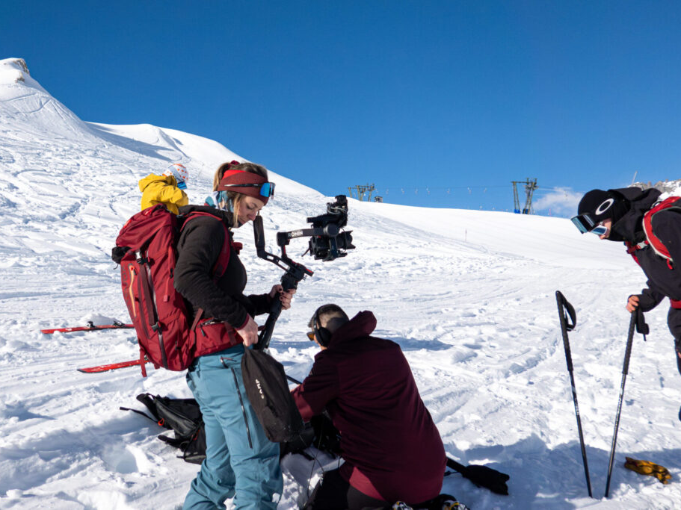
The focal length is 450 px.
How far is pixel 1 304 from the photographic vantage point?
7.34 meters

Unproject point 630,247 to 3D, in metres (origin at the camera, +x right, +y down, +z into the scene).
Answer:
(1.96, -0.05, 3.02)

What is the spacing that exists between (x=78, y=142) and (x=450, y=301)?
1154 inches

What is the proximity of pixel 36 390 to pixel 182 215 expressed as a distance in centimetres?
291

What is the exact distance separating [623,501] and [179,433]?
3.16 m

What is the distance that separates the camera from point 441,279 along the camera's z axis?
48.0 ft

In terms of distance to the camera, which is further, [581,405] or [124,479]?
[581,405]

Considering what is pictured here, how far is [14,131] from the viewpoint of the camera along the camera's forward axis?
27304 millimetres

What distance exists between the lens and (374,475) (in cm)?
254

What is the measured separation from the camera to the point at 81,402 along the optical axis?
385 cm

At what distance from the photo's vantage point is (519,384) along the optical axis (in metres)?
5.46

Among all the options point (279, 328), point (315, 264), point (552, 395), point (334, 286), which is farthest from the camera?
point (315, 264)

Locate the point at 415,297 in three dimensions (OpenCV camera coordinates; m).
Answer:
(1.90, 1.08, 11.42)

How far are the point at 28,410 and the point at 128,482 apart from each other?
4.54 feet

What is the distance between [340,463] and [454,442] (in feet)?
3.83

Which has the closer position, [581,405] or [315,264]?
[581,405]

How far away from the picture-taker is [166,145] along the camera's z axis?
51.8m

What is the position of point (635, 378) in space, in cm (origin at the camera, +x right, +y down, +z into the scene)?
(377, 159, 571)

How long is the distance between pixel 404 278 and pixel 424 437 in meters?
12.2

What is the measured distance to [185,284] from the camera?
6.73 feet

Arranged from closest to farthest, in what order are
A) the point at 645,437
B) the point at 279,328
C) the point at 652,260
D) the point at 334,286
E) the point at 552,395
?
the point at 652,260 → the point at 645,437 → the point at 552,395 → the point at 279,328 → the point at 334,286

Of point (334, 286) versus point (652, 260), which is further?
point (334, 286)

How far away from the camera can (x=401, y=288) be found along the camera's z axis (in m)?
12.8
